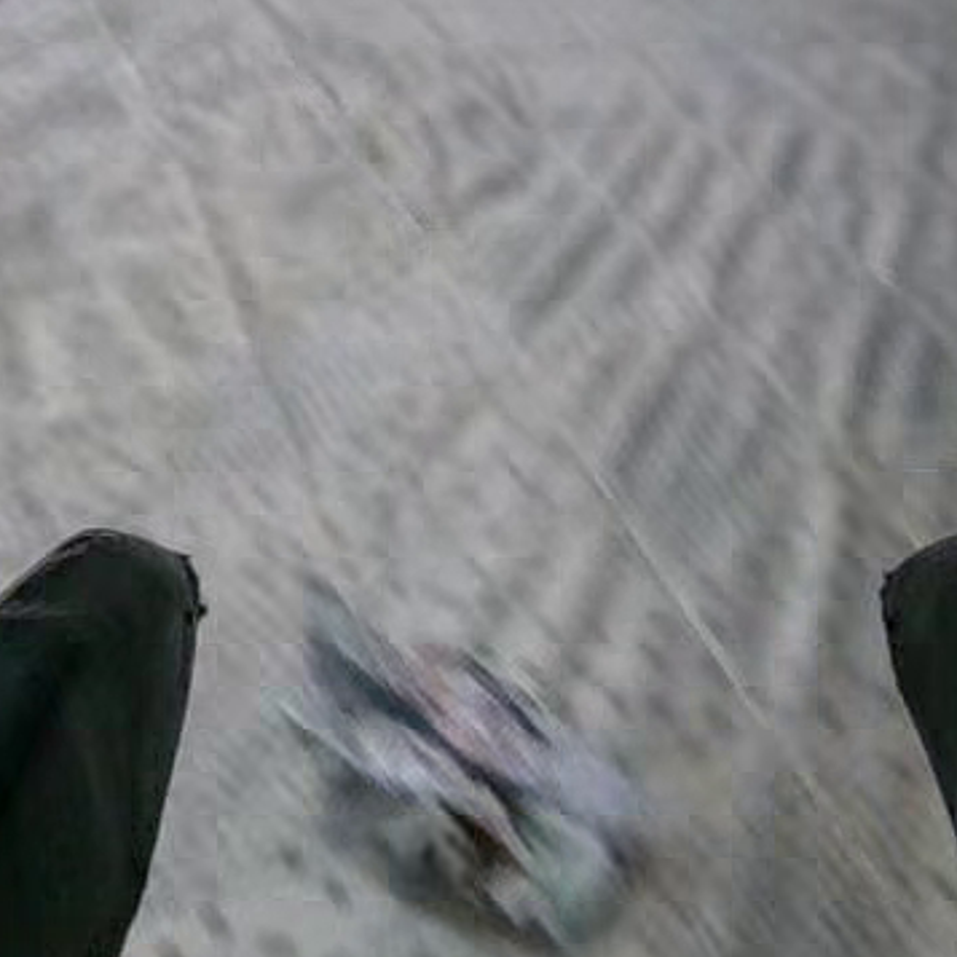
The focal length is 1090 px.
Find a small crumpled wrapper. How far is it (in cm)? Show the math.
Pixel: (462, 773)
Edges: (293, 699), (629, 866)
Size in pixels = √((629 − 293)² + (866 − 699)²) = 375 px
True size ≈ 10.3 cm
Depth = focal length × true size ÷ size in pixels = 1090 × 10.3 ÷ 375 = 29.9 cm
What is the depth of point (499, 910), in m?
0.272
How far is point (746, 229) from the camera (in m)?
0.536
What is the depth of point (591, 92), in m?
0.645
